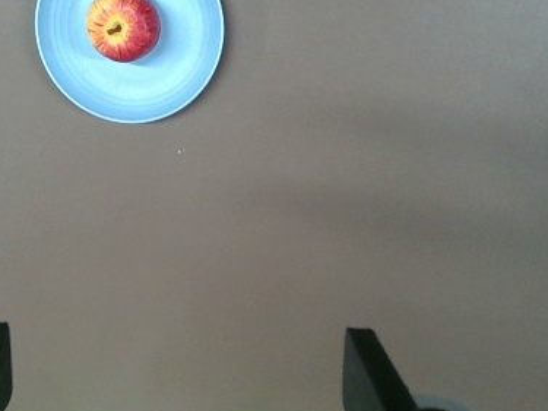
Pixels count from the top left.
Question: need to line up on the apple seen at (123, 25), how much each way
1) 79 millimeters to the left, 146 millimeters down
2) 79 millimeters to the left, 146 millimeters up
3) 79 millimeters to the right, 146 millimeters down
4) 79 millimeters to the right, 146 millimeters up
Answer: 2

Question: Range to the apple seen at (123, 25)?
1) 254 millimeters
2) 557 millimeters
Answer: 2

